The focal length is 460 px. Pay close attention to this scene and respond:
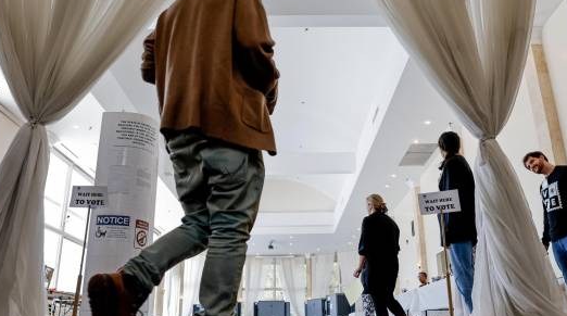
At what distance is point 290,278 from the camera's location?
66.0 feet

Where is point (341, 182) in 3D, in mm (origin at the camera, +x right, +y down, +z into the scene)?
(1801, 776, 14231)

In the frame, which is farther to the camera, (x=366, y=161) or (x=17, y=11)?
(x=366, y=161)

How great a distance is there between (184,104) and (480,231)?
1876 mm

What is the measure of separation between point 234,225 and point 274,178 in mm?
15433

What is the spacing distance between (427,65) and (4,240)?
8.11 feet

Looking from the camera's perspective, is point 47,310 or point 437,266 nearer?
point 47,310

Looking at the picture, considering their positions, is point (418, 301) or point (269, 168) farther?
point (269, 168)

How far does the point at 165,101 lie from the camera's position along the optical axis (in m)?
1.55

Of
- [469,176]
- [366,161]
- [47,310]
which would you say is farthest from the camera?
[366,161]

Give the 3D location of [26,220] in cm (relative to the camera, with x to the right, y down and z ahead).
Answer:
(-130, 32, 237)

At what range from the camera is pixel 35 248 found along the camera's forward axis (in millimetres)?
2362

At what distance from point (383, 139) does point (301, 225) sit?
314 inches

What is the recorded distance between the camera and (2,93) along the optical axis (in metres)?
7.58

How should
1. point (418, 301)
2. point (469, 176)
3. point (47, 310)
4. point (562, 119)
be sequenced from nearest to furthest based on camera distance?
point (47, 310) < point (469, 176) < point (562, 119) < point (418, 301)

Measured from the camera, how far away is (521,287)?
2319mm

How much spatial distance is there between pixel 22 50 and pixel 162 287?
16.0m

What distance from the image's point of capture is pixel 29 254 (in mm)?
2330

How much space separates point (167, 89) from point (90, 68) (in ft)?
4.54

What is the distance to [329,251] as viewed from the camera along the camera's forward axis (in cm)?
1910

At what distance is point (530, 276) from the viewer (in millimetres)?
2345

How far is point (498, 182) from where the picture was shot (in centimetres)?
253

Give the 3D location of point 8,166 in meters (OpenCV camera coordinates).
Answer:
(-1.41, 0.05, 2.41)
